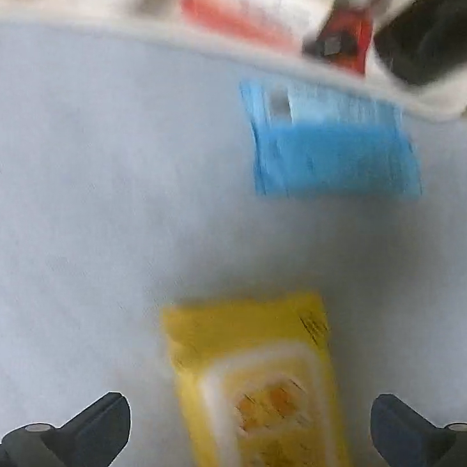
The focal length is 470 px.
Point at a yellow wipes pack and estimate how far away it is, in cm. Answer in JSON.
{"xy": [256, 390], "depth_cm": 22.7}
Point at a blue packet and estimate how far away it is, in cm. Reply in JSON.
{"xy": [320, 139], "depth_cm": 29.0}
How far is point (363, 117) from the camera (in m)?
0.30
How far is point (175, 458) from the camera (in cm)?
25.3
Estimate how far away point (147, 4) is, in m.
0.26
